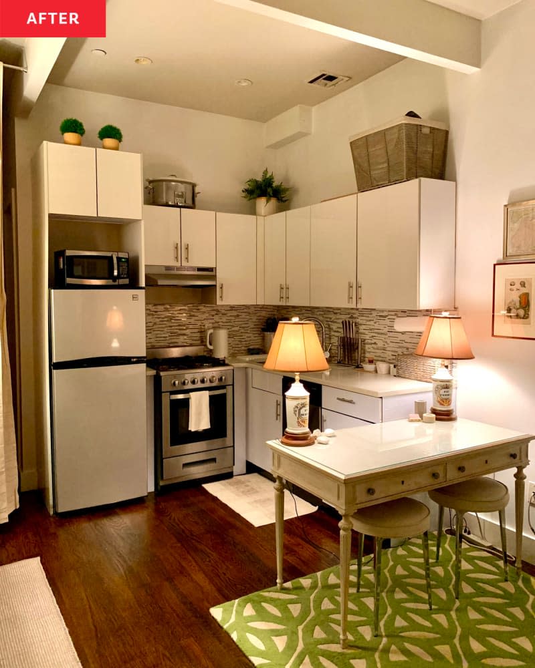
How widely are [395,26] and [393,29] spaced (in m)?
0.02

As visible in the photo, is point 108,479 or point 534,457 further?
point 108,479

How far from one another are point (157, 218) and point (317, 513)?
8.30 feet

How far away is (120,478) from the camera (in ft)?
12.6

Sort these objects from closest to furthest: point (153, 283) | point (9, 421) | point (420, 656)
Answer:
point (420, 656)
point (9, 421)
point (153, 283)

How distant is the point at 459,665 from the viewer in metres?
2.14

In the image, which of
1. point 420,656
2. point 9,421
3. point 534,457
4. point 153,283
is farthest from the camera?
point 153,283

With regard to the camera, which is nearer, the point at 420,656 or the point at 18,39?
the point at 420,656

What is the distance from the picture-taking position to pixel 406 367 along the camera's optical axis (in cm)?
376

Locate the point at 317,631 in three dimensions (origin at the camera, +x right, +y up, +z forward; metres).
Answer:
(0.22, -1.32, 2.37)

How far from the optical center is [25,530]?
3.47 meters

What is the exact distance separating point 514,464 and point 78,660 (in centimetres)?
223

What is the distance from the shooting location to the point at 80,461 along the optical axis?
12.1 ft

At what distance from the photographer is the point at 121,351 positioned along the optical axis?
379cm

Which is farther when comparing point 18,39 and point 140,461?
point 140,461

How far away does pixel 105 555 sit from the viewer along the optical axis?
3117 millimetres

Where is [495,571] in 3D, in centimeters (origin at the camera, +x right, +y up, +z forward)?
(122, -128, 287)

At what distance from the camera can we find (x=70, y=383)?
3604mm

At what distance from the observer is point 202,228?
4422 millimetres

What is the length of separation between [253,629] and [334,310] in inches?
106

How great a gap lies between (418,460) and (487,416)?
1.10m

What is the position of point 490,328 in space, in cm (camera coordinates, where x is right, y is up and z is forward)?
(134, 3, 320)

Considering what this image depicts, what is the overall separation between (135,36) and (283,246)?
1.89 metres
